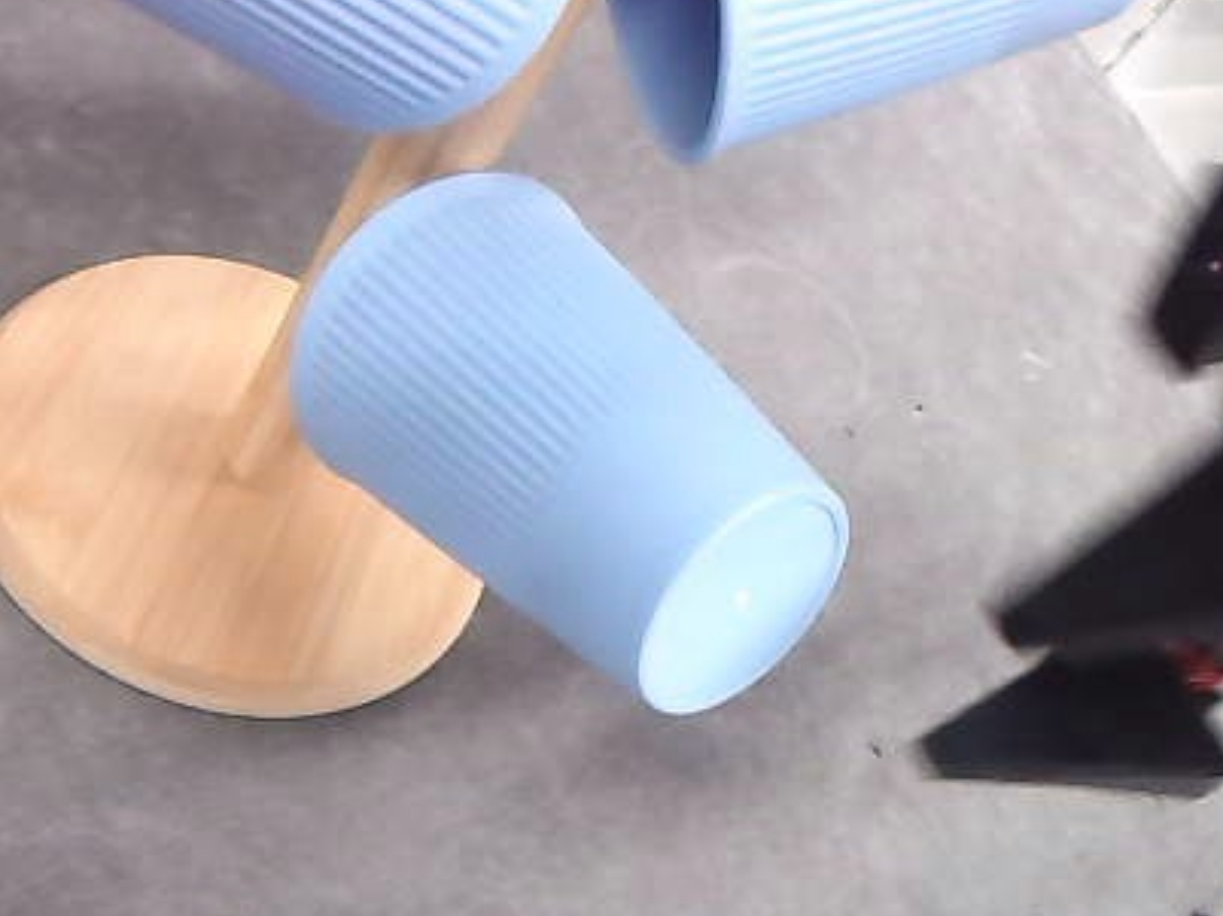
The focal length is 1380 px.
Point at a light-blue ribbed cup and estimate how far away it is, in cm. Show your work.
Position in the image: (491, 375)
Edge pixels: (353, 239), (775, 661)
Size in the image = √((775 − 353)² + (661 − 239)²) = 597 px
True size ≈ 12.8 cm
Depth = focal length × true size ÷ size in the image = 1380 × 12.8 ÷ 597 = 29.6 cm
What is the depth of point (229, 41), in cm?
22.5
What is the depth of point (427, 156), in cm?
29.8
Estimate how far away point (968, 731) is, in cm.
30.3
